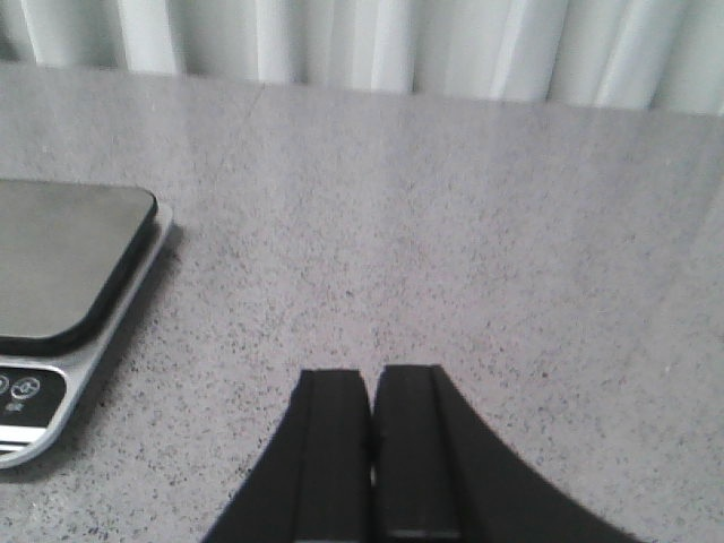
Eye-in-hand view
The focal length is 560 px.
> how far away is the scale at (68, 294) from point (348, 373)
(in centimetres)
23.9 centimetres
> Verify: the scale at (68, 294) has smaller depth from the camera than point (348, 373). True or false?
false
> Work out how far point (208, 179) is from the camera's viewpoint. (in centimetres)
46.8 centimetres
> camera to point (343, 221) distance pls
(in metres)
0.427 metres
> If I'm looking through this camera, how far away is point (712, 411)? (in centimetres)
29.8 centimetres
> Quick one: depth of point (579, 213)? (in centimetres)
45.4 centimetres
